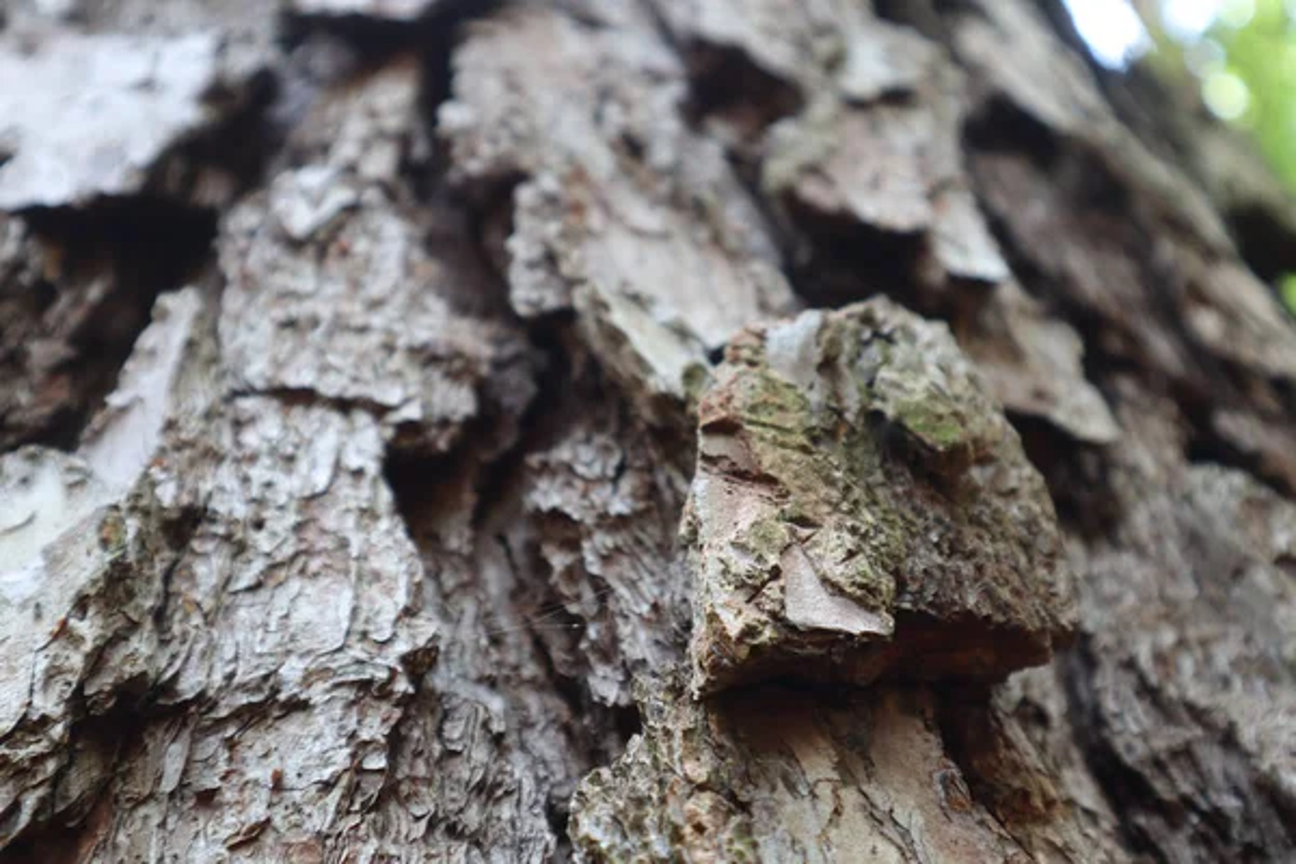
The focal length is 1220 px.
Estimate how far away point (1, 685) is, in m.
0.146
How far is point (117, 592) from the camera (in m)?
0.157
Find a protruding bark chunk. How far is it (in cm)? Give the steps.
Pixel: (867, 513)
Endpoints: (733, 344), (996, 677)
Size in pixels = sqrt((996 - 733)^2 + (677 - 344)^2) = 424 px
Physical size: about 5.5 cm
Distance from the camera = focal length * physical size / size in pixels = 1220 * 5.5 / 424 = 15.8 cm
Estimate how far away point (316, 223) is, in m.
0.215
